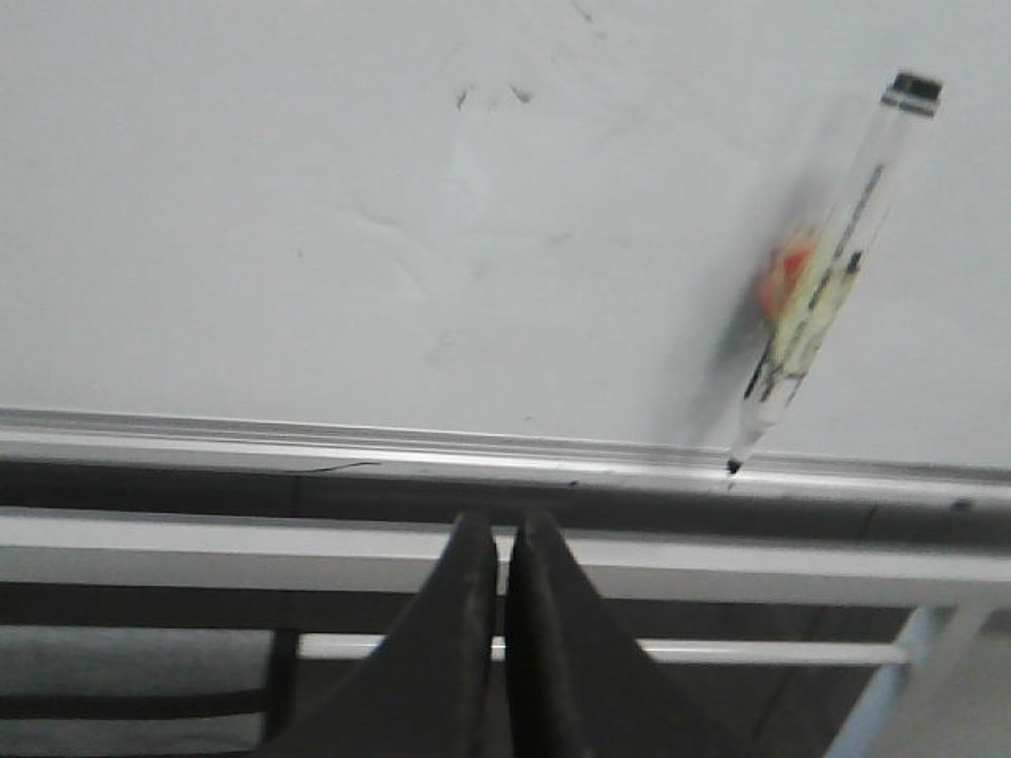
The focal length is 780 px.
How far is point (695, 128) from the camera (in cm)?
24.2
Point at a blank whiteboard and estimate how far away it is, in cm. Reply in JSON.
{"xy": [496, 217], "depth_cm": 24.7}
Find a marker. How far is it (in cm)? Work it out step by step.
Position in the image: (806, 288)
Endpoints: (741, 417), (912, 75)
Apparent size = √((912 - 741)² + (417 - 75)²) = 382 px
Real size ≈ 11.8 cm
Distance from the camera = focal length · real size / apparent size = 780 · 11.8 / 382 = 24.1 cm
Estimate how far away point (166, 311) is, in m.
0.247
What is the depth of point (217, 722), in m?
0.334
